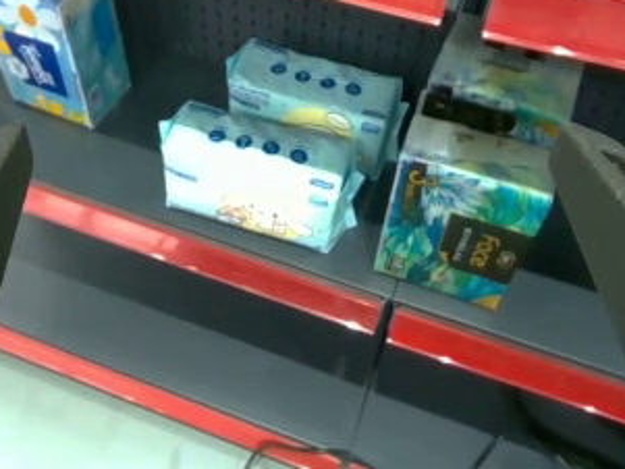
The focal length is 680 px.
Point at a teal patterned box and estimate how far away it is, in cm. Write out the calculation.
Location: (474, 185)
Opposite edges: (394, 179), (538, 227)
Apparent span = √((538 - 394)² + (227 - 179)²) = 152 px
Physical span ≈ 12.8 cm
Depth = focal length · physical span / apparent span = 680 · 12.8 / 152 = 57.3 cm
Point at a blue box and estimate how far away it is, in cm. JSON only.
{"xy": [44, 7], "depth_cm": 72.9}
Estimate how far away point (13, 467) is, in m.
1.050
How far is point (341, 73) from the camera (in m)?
0.781
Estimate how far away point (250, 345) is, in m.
1.049
